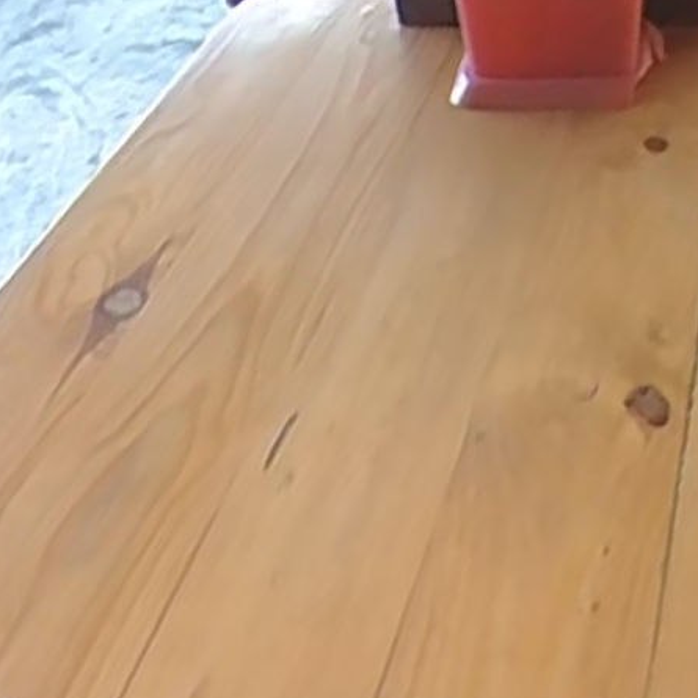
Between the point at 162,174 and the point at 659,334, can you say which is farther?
the point at 162,174

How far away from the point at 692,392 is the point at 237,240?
0.847ft

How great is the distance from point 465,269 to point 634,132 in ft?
0.483

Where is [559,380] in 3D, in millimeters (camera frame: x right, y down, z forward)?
(93, 14, 546)

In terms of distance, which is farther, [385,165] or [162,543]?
[385,165]

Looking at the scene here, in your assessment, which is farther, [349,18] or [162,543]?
[349,18]

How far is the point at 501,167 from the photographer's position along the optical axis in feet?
2.187

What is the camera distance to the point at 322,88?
0.838m

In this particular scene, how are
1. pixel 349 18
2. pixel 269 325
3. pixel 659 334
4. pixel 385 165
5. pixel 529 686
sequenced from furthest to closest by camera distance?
pixel 349 18 > pixel 385 165 > pixel 269 325 > pixel 659 334 > pixel 529 686

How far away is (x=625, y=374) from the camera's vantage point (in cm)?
53.5

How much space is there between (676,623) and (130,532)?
0.217 metres

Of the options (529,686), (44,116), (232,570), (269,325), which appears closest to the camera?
(529,686)

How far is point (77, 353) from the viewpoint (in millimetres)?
609

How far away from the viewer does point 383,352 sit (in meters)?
0.566

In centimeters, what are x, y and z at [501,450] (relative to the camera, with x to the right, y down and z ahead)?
(6.3, 4.2, 51.5)

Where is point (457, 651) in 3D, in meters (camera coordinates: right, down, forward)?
(0.038, 0.105, 0.433)

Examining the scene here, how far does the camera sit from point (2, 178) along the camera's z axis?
97.03 inches

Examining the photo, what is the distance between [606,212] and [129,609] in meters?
0.317

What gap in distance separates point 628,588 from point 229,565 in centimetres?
15.2

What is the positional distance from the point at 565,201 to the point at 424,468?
0.663 feet

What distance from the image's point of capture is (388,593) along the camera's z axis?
457 millimetres

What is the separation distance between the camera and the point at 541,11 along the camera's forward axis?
70.3 cm

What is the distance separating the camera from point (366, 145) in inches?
27.61
